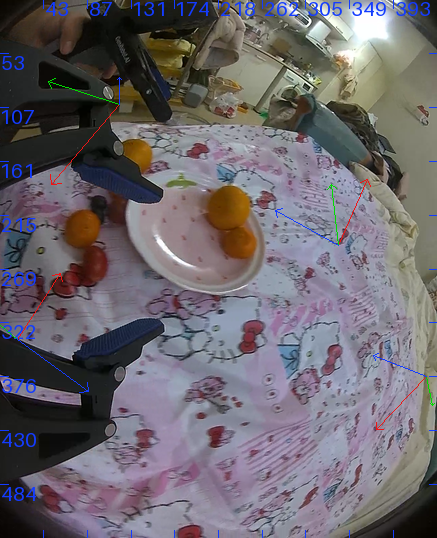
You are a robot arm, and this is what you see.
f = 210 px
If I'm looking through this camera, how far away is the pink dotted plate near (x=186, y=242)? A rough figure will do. 11in.
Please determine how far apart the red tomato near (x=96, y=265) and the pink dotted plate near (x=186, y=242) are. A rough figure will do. 5in.
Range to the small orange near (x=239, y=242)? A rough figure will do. 11in.
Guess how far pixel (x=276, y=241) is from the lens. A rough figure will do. 13in.
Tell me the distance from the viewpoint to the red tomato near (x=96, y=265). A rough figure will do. 7in.
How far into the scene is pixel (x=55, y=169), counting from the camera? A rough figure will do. 8in.
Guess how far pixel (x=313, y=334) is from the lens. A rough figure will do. 11in.
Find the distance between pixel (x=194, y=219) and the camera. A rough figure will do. 12in.
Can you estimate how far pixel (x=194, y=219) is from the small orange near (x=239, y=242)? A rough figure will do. 3in.
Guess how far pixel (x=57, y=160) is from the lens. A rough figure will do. 2in.
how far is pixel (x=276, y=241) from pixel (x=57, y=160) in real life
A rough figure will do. 13in.
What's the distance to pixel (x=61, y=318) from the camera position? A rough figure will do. 6in.
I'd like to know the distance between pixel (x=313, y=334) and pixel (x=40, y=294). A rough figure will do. 14in.
